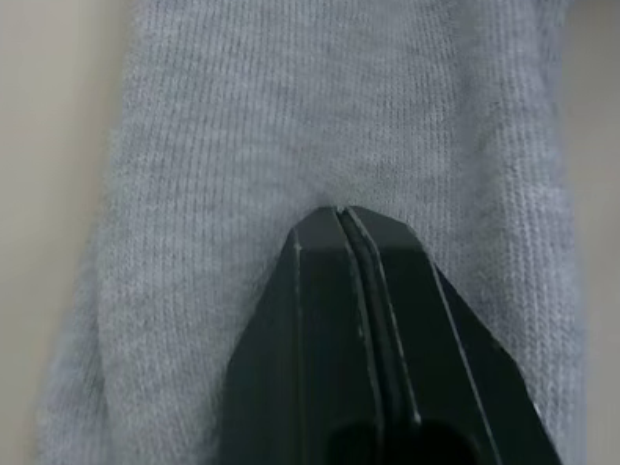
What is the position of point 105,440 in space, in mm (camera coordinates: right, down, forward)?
(-26, 26, 78)

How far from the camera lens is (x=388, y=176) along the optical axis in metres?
0.100

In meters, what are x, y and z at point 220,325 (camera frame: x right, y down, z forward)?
(-0.012, 0.012, 0.081)

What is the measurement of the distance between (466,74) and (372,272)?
0.151ft

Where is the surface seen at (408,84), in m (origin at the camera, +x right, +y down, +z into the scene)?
(0.017, -0.025, 0.104)

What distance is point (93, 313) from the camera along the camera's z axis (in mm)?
78

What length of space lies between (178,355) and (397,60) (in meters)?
0.060

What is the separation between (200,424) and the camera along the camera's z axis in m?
0.075

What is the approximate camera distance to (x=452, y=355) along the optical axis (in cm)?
6.6

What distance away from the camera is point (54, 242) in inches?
3.32

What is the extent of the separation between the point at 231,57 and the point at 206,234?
0.028 metres

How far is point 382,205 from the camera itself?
0.321 feet

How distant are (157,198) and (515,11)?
0.065m

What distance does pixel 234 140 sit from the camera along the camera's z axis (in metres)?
0.088

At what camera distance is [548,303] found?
8.7 centimetres

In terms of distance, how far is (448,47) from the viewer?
0.340 feet

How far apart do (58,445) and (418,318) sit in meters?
0.047

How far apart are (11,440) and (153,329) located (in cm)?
2.3
